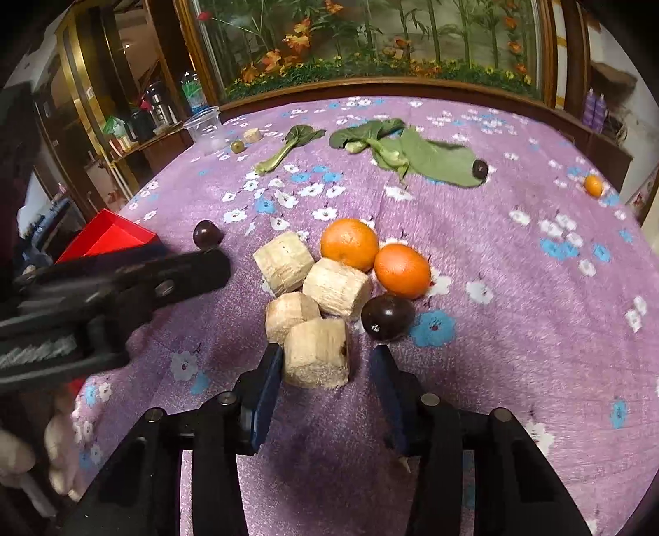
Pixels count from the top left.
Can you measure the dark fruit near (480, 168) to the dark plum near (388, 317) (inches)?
8.2in
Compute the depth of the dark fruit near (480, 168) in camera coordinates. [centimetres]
20.7cm
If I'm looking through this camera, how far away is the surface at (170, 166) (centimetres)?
41.9cm
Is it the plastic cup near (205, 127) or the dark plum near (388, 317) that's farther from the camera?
The plastic cup
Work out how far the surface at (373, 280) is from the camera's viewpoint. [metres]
0.152m
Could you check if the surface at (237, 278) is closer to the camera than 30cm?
Yep
